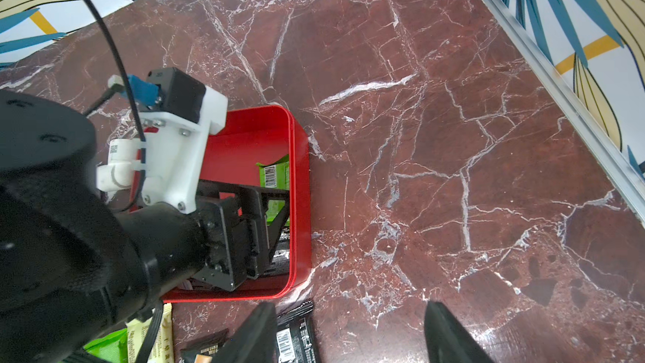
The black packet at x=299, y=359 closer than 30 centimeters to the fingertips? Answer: yes
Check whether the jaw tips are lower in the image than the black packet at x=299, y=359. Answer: no
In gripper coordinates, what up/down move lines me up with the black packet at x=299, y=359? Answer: down by 18.3 centimeters
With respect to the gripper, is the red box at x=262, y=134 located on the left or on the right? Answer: left
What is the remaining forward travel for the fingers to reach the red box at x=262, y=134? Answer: 25.4 centimeters
